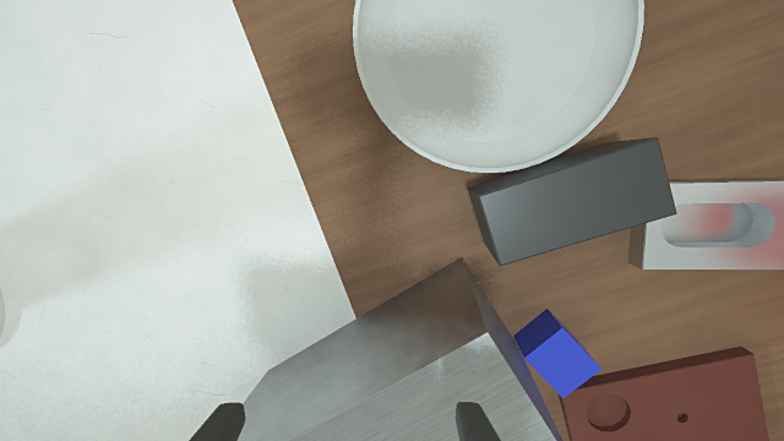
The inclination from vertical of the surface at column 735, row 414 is 90°.
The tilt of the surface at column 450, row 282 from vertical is 0°.
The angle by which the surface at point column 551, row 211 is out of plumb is 90°.
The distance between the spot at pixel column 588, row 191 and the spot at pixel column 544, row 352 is 3.7 inches.
